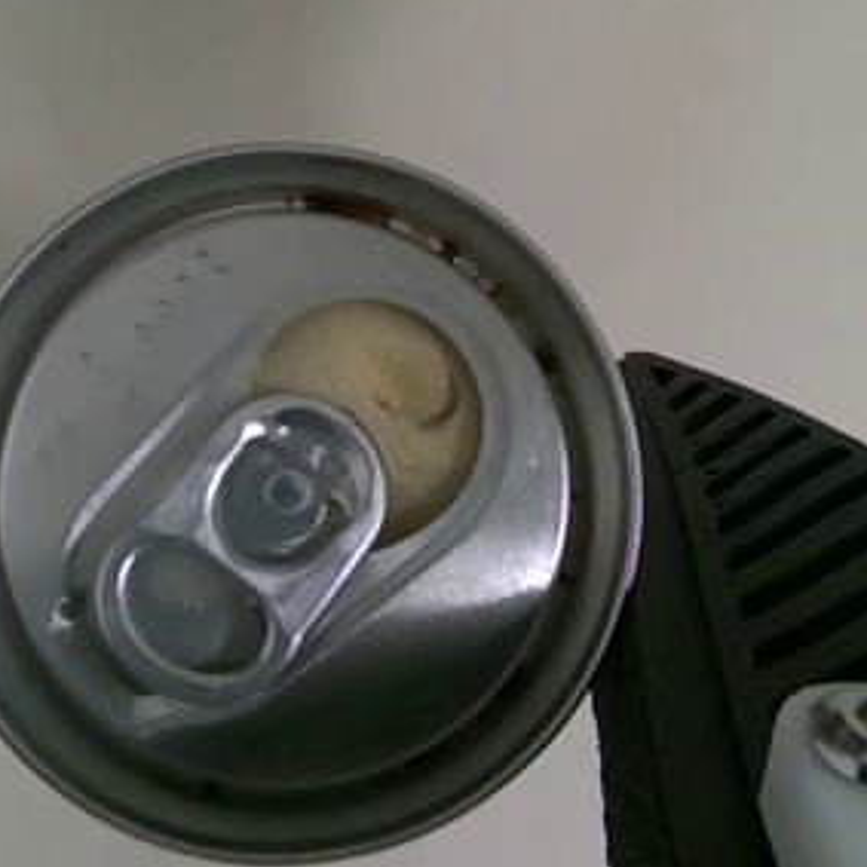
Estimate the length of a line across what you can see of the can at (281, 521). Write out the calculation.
Real span: about 5.9 cm
Endpoints: (281, 148), (281, 862)
Apparent span = 862 - 148 = 714 px
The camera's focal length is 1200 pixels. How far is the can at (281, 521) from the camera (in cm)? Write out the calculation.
Distance from the camera = focal length * real span / apparent span = 1200 * 5.9 / 714 = 9.9 cm
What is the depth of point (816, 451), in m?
0.102
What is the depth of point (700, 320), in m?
0.256
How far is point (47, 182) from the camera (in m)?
0.244
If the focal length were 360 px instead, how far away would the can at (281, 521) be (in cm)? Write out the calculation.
Distance from the camera = focal length * real span / apparent span = 360 * 5.9 / 714 = 3.0 cm
